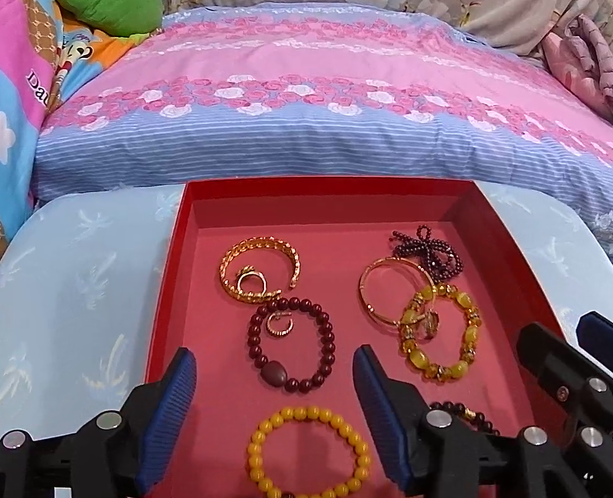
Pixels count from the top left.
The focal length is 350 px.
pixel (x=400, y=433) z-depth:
0.073 metres
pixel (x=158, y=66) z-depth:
0.479 metres
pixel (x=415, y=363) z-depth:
0.204 metres
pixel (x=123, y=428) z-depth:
0.065 metres
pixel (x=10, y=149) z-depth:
0.264 metres
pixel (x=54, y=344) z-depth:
0.194 metres
